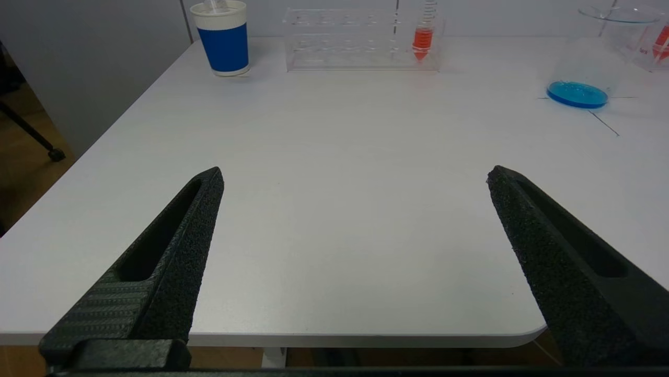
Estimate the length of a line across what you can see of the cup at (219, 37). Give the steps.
Physical size ~ 6.8 cm
Endpoints: (200, 39), (247, 36)
Apparent size = sqrt((247 - 200)**2 + (39 - 36)**2) = 47 px
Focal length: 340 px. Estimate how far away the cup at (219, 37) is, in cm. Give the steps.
Depth = focal length * physical size / apparent size = 340 * 6.8 / 47 = 49.2 cm
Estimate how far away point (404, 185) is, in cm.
31.8
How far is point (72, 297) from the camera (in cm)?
23.2
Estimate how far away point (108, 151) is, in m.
0.36
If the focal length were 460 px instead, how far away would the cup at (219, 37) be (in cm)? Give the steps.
Depth = focal length * physical size / apparent size = 460 * 6.8 / 47 = 66.6 cm
